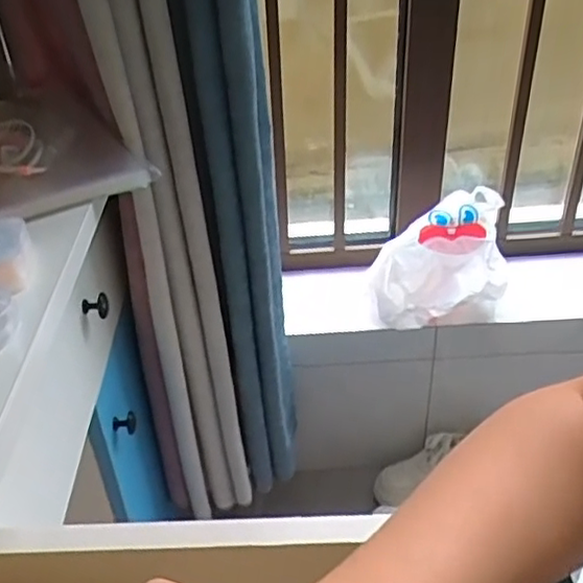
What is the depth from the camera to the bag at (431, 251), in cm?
110.1
